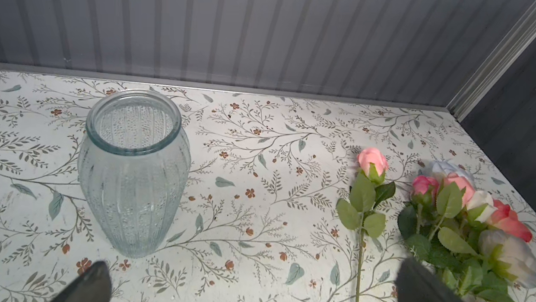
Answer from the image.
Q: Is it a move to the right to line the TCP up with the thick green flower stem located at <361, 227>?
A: Yep.
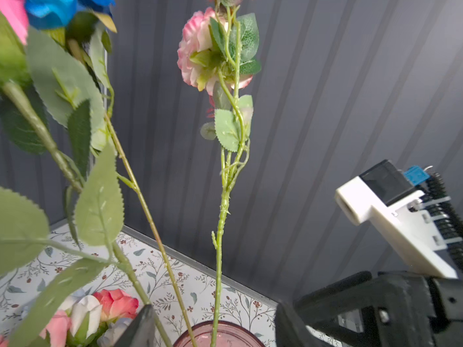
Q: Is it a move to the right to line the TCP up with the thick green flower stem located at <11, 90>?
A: Nope.
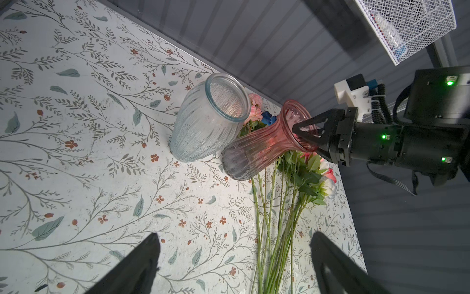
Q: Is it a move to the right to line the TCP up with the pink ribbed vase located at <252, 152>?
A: Yep.
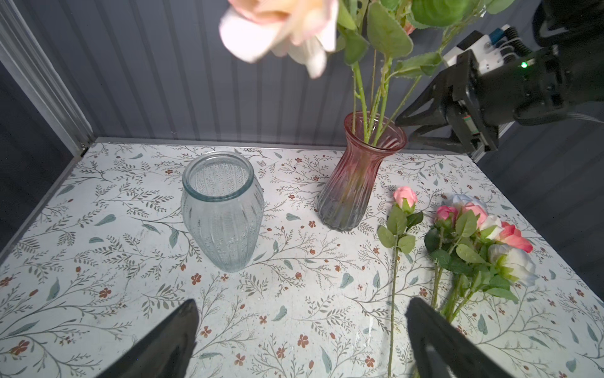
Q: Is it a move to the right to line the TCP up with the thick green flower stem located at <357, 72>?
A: Yep.
